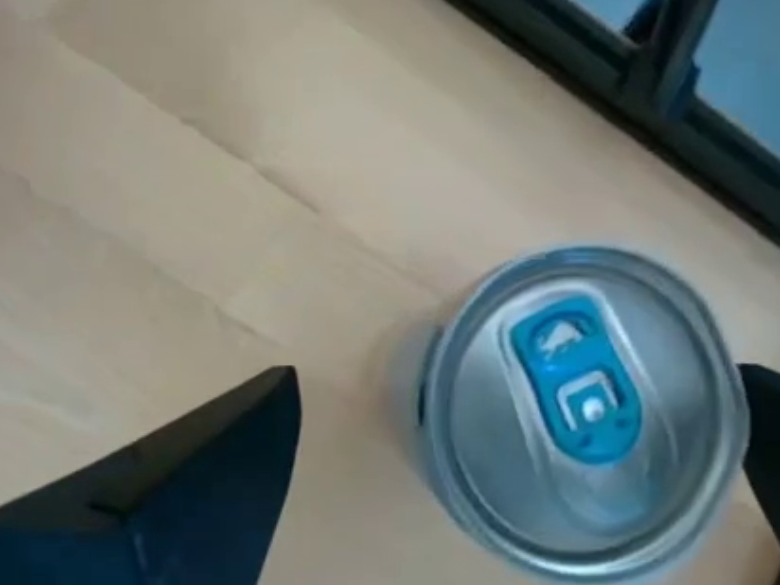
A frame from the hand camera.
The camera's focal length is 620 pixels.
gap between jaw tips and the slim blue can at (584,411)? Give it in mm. 16 mm
